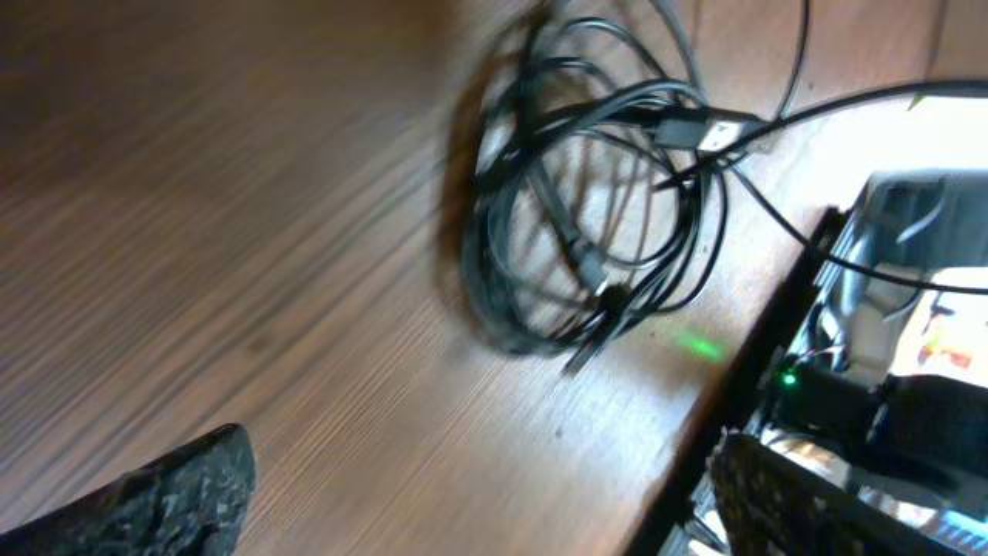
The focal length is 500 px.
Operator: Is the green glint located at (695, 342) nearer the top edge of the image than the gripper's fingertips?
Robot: yes
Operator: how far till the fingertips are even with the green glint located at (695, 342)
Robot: 220 mm
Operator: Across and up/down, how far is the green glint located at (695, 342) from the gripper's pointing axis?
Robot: 138 mm right / 118 mm down
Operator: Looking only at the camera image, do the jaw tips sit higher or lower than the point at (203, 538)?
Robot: higher
